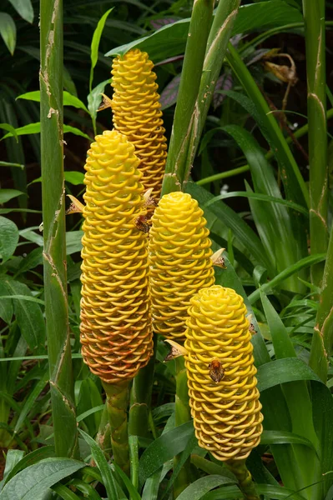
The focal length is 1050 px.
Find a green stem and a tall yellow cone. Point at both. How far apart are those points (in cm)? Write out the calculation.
Green stem: pixel (180, 420), depth ≈ 105.5 cm
Tall yellow cone: pixel (115, 263), depth ≈ 95.4 cm
Gap across the image ≈ 17.0 cm
Depth gap = 105.5 - 95.4 = 10.1 cm
Straight-line distance = √(gap across the image² + depth gap²) = √(17.0² + 10.1²) = 19.8 cm
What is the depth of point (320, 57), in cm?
148.4
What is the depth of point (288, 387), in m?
1.10
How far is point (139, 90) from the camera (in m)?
1.09
